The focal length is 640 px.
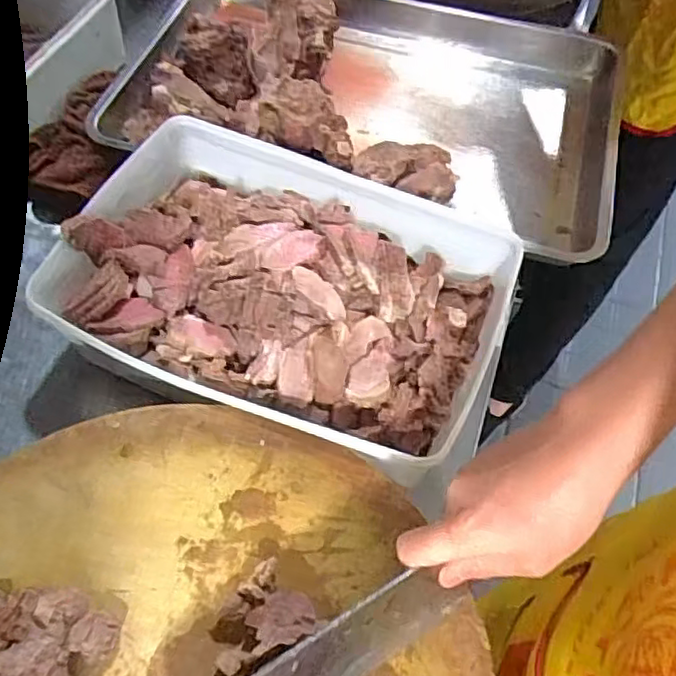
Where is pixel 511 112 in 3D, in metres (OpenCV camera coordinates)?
(0.227, -0.295, 0.841)

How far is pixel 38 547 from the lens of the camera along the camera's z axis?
44.2 centimetres

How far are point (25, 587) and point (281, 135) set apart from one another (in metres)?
0.522

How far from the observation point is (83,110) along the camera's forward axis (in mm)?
750

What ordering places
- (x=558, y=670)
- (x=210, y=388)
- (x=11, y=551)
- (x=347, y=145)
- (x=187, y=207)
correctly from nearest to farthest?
(x=558, y=670) < (x=11, y=551) < (x=210, y=388) < (x=187, y=207) < (x=347, y=145)

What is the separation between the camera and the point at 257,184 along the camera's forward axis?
26.61 inches

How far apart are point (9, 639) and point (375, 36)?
82.9 cm

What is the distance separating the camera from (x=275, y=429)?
0.495 metres

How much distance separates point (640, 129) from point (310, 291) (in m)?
0.626

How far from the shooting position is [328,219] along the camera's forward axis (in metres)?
0.616

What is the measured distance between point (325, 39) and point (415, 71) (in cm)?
14.8

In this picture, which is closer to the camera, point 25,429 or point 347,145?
point 25,429

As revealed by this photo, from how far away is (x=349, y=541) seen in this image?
1.499ft

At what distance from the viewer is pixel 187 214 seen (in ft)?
1.897

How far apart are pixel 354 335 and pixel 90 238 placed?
255mm

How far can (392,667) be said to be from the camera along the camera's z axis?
1.371 ft

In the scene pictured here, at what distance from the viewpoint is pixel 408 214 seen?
63.2cm

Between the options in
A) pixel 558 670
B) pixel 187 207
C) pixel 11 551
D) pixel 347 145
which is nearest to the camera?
pixel 558 670

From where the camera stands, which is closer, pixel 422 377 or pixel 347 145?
pixel 422 377

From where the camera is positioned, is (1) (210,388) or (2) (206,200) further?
(2) (206,200)

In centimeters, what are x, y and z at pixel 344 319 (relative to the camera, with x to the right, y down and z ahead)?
(0.5, -1.6, 54.3)

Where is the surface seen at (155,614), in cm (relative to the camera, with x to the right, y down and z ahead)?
(-12.2, 18.4, 42.9)

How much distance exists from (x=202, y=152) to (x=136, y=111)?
0.547 ft
